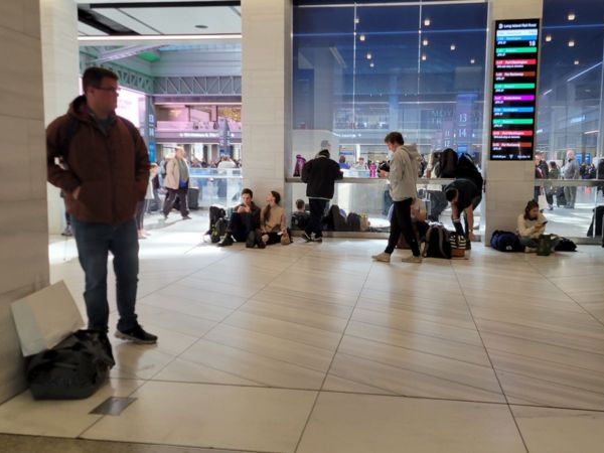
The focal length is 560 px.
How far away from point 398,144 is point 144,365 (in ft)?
16.7

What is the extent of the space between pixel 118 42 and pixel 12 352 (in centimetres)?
1199

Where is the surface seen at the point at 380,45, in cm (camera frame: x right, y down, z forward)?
(156, -361, 1106)

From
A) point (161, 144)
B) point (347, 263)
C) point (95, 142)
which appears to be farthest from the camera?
point (161, 144)

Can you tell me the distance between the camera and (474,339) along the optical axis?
13.7 feet

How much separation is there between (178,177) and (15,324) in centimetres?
1057

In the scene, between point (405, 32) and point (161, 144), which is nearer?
point (405, 32)

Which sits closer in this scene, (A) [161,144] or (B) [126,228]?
(B) [126,228]

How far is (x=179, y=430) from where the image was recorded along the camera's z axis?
2742mm

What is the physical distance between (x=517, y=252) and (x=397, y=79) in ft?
14.5

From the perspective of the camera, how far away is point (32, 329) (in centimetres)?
320

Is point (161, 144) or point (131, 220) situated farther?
point (161, 144)

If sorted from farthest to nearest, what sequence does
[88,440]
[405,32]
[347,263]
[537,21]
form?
[405,32] → [537,21] → [347,263] → [88,440]

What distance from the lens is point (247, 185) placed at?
1048 centimetres

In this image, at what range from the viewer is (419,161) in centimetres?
779

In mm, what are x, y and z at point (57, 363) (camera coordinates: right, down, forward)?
(-1333, 753, 3150)

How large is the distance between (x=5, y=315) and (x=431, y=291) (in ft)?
13.3

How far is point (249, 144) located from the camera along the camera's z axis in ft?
34.3

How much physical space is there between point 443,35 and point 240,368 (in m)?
9.06

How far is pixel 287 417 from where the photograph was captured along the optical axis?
2.87 metres

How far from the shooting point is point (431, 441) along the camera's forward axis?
2.59 meters

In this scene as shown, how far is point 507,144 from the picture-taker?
943cm

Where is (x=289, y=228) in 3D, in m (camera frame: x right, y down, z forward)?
(-0.23, 0.03, 10.47)
